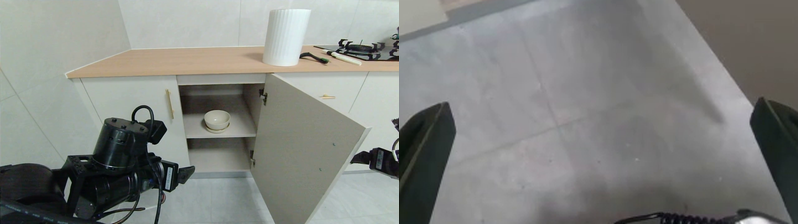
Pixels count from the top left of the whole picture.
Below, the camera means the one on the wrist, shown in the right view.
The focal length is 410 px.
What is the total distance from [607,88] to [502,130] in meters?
0.206

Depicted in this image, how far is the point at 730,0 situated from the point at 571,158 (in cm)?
36.0

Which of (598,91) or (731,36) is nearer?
(731,36)

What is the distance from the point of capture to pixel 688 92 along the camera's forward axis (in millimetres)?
772

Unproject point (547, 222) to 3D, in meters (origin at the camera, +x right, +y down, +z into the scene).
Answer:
(-0.091, 0.192, 0.688)

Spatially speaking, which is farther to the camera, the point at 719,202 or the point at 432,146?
the point at 719,202

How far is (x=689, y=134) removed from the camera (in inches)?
29.86

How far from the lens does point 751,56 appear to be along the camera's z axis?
0.534 metres

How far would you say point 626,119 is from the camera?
0.743 meters

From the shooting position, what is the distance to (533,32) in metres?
0.752

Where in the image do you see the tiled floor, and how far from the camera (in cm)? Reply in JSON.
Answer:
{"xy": [550, 52], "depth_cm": 75.0}

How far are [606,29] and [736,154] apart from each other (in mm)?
338

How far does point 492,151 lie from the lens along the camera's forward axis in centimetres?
69.2

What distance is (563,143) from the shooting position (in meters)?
0.716

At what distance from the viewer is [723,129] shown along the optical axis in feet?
2.532

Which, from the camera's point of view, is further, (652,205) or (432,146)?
(652,205)

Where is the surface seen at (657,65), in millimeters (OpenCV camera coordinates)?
(108, -85, 775)

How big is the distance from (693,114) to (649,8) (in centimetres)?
22.2
